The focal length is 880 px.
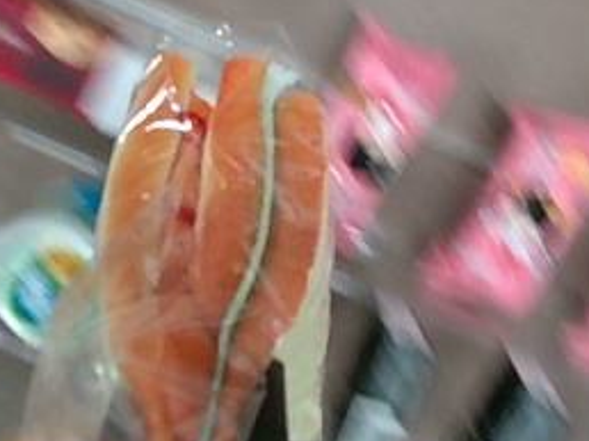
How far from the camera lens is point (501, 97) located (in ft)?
1.80

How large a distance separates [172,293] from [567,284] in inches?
19.08

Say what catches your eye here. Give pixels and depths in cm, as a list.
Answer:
- sandwich [213, 330]: 13.7 cm

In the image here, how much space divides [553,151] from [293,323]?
384 mm

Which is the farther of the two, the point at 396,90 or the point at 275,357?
the point at 396,90

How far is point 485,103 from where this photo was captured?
55.0cm

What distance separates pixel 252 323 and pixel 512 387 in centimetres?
35.6

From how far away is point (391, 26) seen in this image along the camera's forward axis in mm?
533

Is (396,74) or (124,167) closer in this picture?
(124,167)

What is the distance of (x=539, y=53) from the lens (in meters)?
0.54

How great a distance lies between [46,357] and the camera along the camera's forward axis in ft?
0.49

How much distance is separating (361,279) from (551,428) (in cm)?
15.7

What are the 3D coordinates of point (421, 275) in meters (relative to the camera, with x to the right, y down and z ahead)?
(0.081, 0.034, 0.578)

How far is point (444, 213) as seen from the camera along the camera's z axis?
0.57 meters

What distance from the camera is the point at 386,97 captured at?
480 mm

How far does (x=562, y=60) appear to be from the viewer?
54.4 centimetres

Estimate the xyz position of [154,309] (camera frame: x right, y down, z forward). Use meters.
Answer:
(-0.022, 0.013, 0.139)
